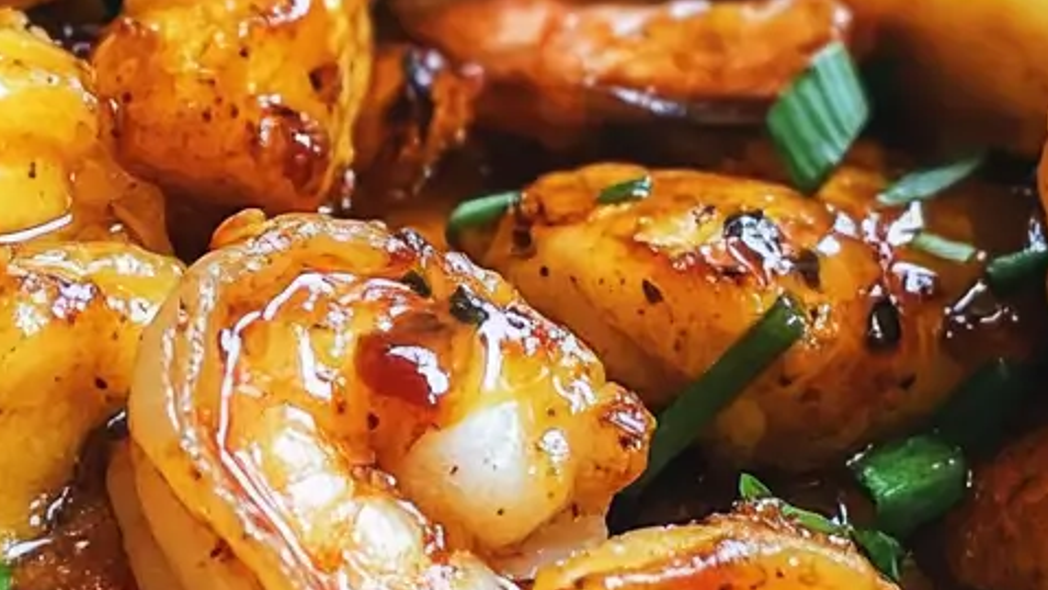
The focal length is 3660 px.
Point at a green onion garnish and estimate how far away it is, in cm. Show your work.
Location: (720, 387)
Endpoints: (632, 485), (794, 305)
Size in the image = √((794 - 632)² + (485 - 305)²) = 242 px
Real size ≈ 1.8 cm
Distance from the camera = focal length · real size / size in the image = 3660 · 1.8 / 242 = 27.2 cm
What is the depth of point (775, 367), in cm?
26.5
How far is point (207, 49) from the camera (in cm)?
26.7
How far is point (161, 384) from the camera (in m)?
0.244
